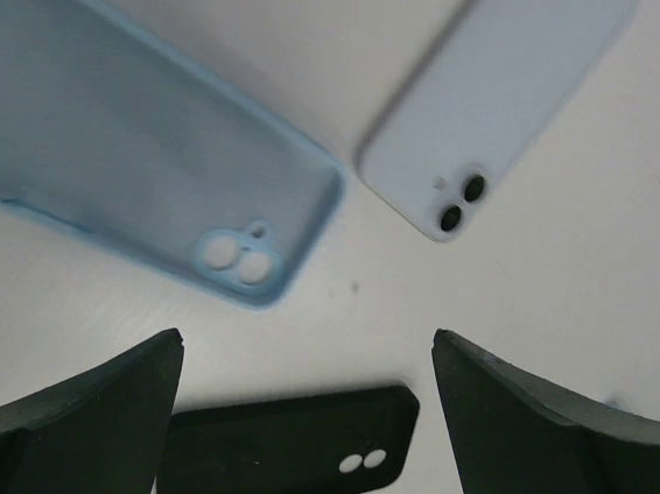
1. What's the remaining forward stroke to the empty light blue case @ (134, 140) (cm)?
6 cm
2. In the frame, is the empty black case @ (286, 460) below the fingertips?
yes
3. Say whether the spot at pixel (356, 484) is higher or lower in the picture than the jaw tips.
lower
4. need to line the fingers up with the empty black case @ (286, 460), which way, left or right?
left
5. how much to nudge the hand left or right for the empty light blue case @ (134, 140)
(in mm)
left 62 mm
